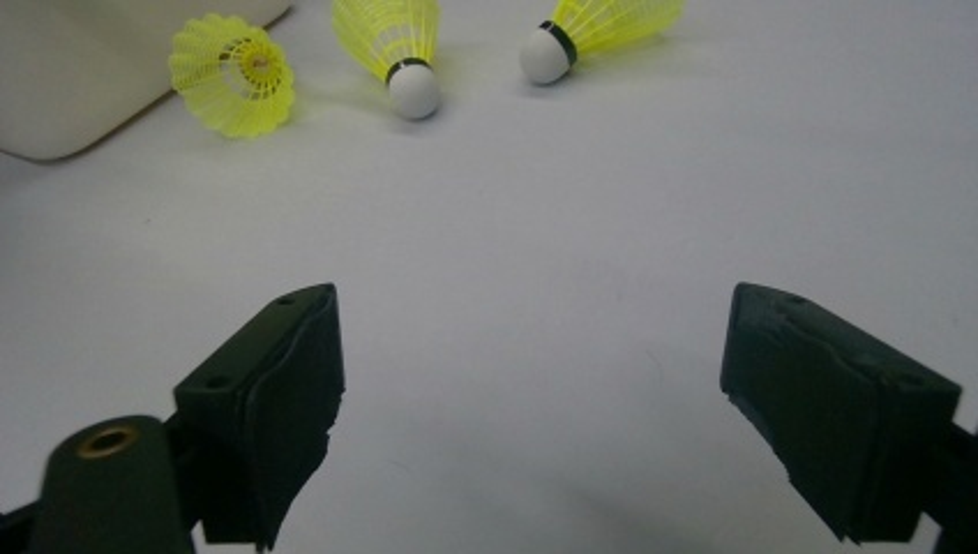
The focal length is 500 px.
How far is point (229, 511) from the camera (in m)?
0.067
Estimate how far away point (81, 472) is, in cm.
5.6
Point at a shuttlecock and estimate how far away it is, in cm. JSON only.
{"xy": [229, 65], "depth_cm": 28.6}
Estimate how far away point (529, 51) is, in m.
0.256
